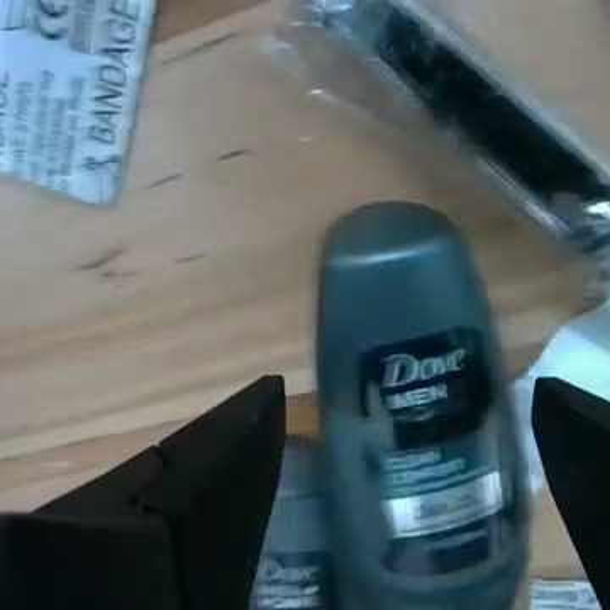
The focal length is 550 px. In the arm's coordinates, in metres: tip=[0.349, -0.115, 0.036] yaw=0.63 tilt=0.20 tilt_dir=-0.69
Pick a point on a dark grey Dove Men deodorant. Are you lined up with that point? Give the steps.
Dark grey Dove Men deodorant: pixel (407, 409)
Spot straight below the gripper: (406, 405)
Offset right in the picture ~ 0.000 m
Offset up in the picture ~ 0.000 m
Picture right, in the arm's axes = (cos(yaw), sin(yaw)) = (cos(0.63), sin(0.63)) = (0.808, 0.589)
Picture up, in the arm's axes = (-sin(yaw), cos(yaw)) = (-0.589, 0.808)
Move = offset right * picture right + offset up * picture up = 0.000 * (0.808, 0.589) + 0.000 * (-0.589, 0.808) = (0.000, 0.000) m
New position = tip + move = (0.349, -0.115) + (0.000, 0.000) = (0.349, -0.115) m
Length of the move = sqrt(0.000**2 + 0.000**2) = 0.000 m
Lined up (within 0.02 m)? 0.000 < 0.02, so yes
